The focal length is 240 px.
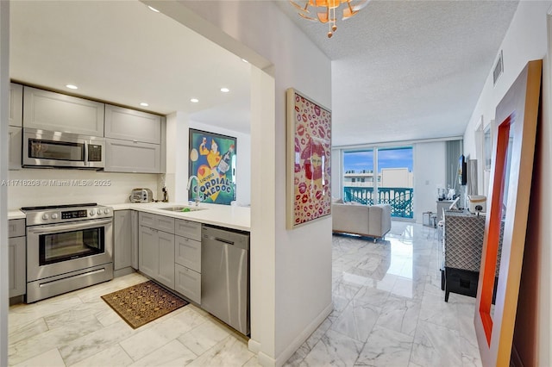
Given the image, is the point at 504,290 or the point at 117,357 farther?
the point at 117,357

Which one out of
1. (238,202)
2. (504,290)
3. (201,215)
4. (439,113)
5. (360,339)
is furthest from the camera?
(238,202)

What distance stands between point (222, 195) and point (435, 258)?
4122mm

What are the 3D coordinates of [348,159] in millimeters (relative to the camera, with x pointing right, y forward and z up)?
(2587, 8609, 842)

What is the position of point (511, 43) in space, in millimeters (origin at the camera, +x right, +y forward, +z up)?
(1755, 1805, 1043)

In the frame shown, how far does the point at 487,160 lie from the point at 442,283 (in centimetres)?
159

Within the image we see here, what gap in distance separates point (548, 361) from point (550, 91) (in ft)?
4.21

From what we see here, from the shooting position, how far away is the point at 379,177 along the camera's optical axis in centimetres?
793

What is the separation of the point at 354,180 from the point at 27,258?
8139mm

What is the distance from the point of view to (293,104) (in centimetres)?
171

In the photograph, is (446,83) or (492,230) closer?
(492,230)

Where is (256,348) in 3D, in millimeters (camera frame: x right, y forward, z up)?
(-140, 1754, -1194)

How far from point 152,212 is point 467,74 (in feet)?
12.9

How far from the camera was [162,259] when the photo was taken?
2674 mm

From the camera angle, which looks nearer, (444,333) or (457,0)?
(457,0)

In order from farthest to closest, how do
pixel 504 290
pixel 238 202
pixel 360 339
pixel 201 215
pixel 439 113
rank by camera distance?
pixel 238 202, pixel 439 113, pixel 201 215, pixel 360 339, pixel 504 290

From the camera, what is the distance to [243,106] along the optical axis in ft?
12.3

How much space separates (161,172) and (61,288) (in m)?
1.87

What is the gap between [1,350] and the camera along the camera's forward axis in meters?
0.70

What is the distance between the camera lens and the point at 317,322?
207 centimetres

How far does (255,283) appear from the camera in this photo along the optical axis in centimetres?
174

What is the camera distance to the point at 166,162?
3.90 meters

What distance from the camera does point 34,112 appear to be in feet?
8.90
